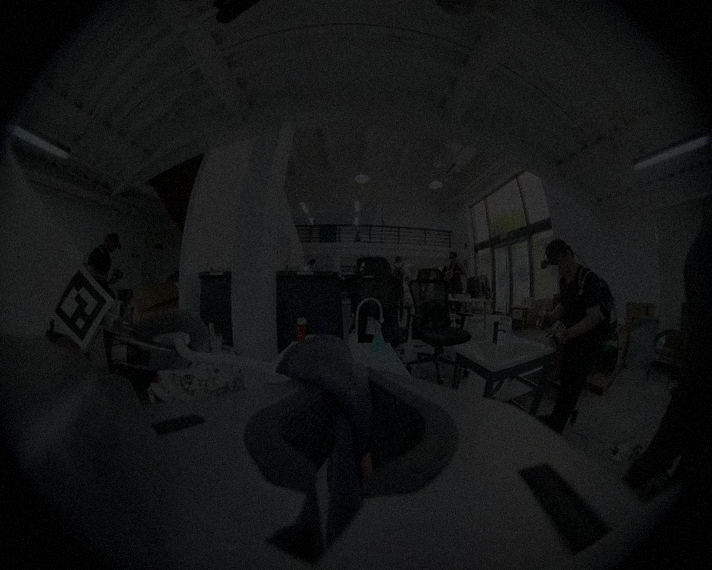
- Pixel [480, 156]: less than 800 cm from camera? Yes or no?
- Yes
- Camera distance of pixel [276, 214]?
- 111 cm
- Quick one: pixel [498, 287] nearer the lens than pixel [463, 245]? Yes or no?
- Yes
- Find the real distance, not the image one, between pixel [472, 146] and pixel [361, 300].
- 205 cm
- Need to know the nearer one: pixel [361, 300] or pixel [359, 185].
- Pixel [361, 300]
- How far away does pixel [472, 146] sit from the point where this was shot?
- 130 cm
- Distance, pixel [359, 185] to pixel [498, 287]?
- 605 cm
